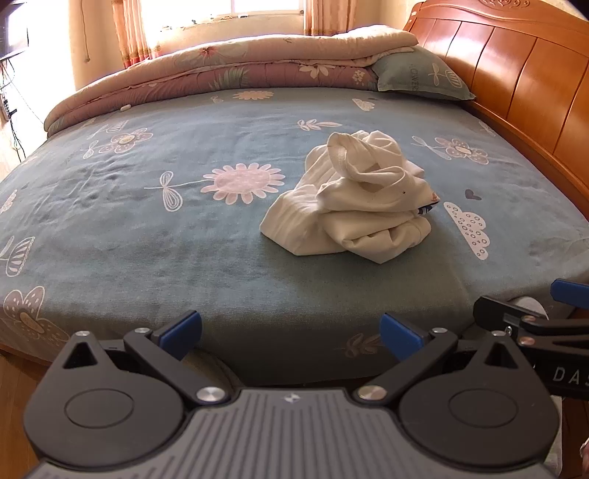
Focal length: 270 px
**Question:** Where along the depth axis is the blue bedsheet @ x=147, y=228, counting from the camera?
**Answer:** about 386 millimetres

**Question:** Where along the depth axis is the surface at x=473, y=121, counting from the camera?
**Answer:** about 812 millimetres

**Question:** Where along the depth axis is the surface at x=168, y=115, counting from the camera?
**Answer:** about 777 millimetres

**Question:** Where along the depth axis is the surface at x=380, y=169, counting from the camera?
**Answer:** about 331 millimetres

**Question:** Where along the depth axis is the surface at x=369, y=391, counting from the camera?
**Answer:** about 61 millimetres

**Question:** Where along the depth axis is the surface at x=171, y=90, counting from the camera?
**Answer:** about 940 millimetres

